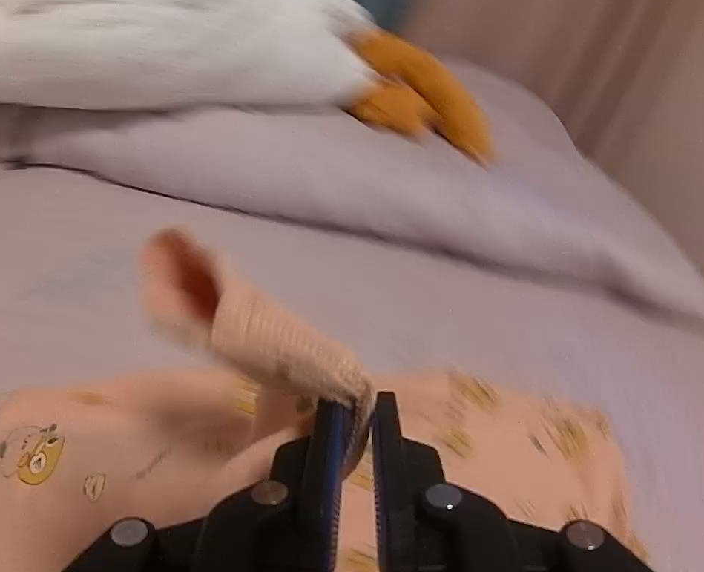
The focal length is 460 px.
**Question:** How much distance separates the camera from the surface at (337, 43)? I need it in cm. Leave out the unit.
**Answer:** 48.2

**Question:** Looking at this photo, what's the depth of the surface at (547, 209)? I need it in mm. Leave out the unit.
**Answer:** 530

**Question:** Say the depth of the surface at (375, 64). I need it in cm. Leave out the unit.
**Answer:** 54.4

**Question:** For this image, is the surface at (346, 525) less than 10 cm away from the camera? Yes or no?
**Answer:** No.

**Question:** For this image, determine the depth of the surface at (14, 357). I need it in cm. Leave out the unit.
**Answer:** 23.9

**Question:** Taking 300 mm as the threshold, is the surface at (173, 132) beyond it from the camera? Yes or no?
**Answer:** Yes.

